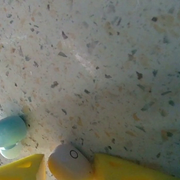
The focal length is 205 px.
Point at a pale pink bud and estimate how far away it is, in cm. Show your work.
Pixel: (70, 167)
Endpoints: (56, 179), (87, 159)
Span in pixels = √((87 − 56)² + (179 − 159)²) = 37 px
Actual span ≈ 1.6 cm
Depth = focal length × actual span ÷ span in pixels = 205 × 1.6 ÷ 37 = 8.9 cm
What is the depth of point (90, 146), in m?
0.091
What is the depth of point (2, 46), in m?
0.096
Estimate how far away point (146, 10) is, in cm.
6.1
